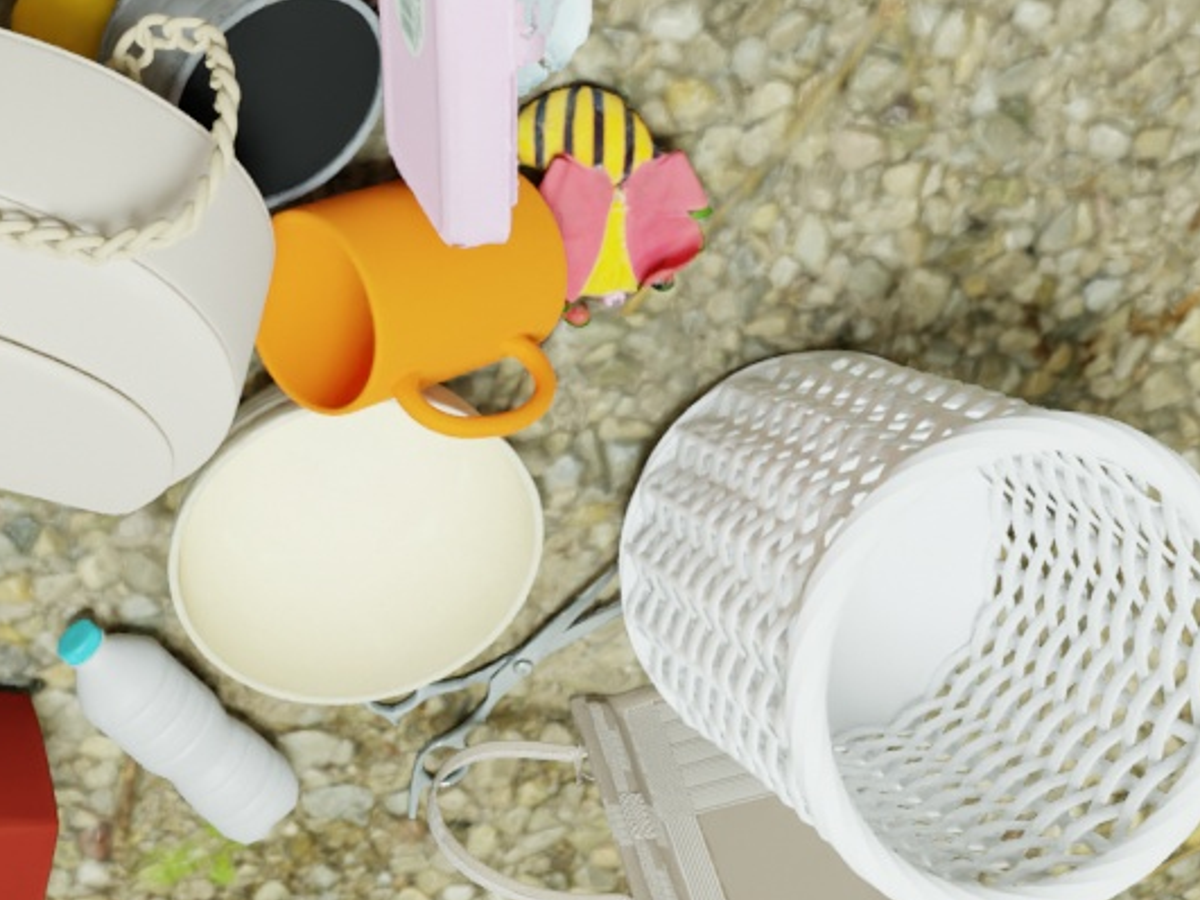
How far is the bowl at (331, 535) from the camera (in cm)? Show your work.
Edges: (166, 556), (541, 556)
Physical size ≈ 15.4 cm
Size in pixels = 541 - 166 = 375 px
Focal length ≈ 2070 px
Distance from the camera = focal length × physical size / size in pixels = 2070 × 15.4 / 375 = 85.0 cm
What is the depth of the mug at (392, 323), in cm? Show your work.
Edges: (264, 303), (564, 301)
Physical size ≈ 11.2 cm
Size in pixels = √((564 - 264)² + (303 - 301)²) = 300 px
Distance from the camera = focal length × physical size / size in pixels = 2070 × 11.2 / 300 = 77.3 cm
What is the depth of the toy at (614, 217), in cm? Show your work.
Edges: (583, 81), (645, 289)
Physical size ≈ 8.6 cm
Size in pixels = √((645 - 583)² + (289 - 81)²) = 217 px
Distance from the camera = focal length × physical size / size in pixels = 2070 × 8.6 / 217 = 82.0 cm
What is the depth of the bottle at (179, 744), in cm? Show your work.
Edges: (65, 627), (284, 817)
Physical size ≈ 12.7 cm
Size in pixels = √((284 - 65)² + (817 - 627)²) = 290 px
Distance from the camera = focal length × physical size / size in pixels = 2070 × 12.7 / 290 = 90.7 cm
